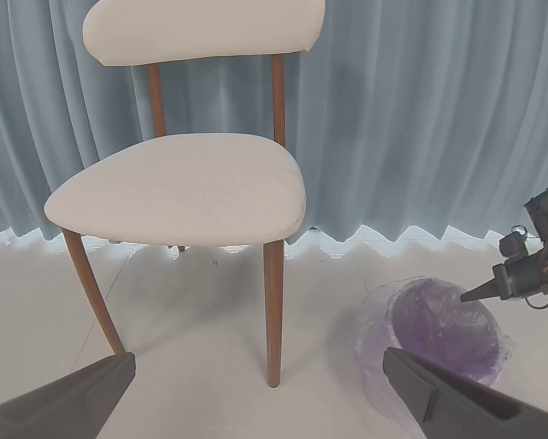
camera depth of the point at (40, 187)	845 millimetres.
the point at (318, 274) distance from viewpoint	900 millimetres.
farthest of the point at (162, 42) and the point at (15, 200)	The point at (15, 200).
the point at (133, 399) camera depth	535 millimetres.
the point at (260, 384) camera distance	586 millimetres.
